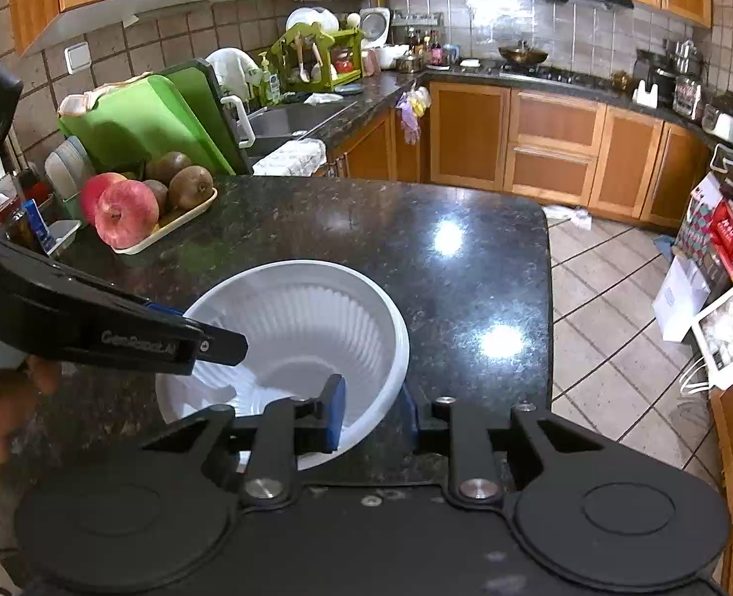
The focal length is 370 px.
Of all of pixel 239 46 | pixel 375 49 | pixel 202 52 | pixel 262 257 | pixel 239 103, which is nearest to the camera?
pixel 262 257

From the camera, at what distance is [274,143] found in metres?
1.055

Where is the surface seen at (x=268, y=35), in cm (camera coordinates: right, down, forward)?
(-49.6, -130.1, 143.7)

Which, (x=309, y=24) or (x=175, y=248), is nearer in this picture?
(x=175, y=248)

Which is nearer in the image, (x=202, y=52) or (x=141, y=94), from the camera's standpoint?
(x=141, y=94)

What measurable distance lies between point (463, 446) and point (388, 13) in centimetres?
275.0

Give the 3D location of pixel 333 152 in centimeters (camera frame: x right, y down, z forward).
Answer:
(-10.4, -45.0, 107.8)

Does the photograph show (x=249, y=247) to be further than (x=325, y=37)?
No

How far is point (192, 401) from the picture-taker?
0.174 m

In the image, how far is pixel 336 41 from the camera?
155.7 cm

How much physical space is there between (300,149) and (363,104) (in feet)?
1.911

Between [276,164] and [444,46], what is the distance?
2.114m

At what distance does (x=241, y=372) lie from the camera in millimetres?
201

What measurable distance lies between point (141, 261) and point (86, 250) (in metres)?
0.147

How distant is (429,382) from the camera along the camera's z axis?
22.4 centimetres

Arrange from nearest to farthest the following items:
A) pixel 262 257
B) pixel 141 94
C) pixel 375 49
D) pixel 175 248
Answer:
1. pixel 262 257
2. pixel 175 248
3. pixel 141 94
4. pixel 375 49

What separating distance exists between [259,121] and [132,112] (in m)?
0.941

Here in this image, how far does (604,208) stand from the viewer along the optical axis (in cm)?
209.0

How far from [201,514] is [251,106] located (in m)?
1.724

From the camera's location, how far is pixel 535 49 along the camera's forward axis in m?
1.833

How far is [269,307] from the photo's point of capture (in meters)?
0.208

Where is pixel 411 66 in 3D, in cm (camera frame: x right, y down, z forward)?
(27.0, -143.4, 194.0)

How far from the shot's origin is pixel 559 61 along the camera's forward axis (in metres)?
1.993
